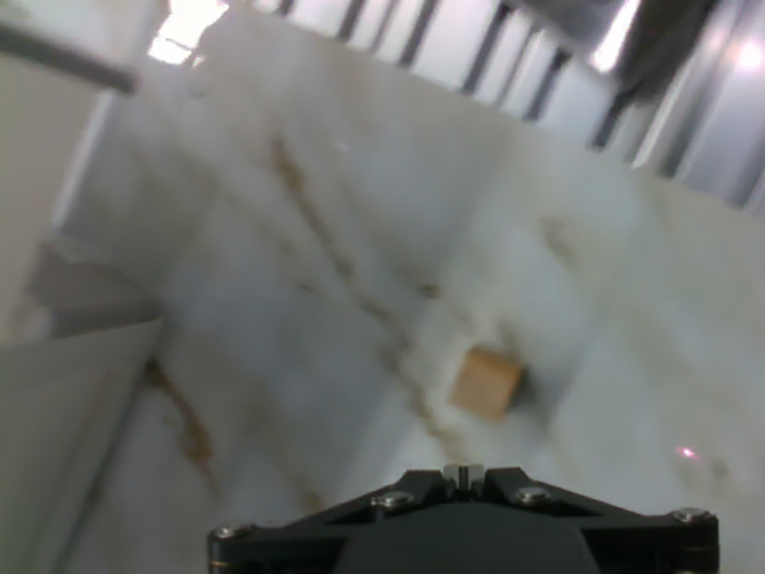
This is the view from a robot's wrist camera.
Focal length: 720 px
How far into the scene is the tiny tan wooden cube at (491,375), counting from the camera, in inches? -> 14.9 inches
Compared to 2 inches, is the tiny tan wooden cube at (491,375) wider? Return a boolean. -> False
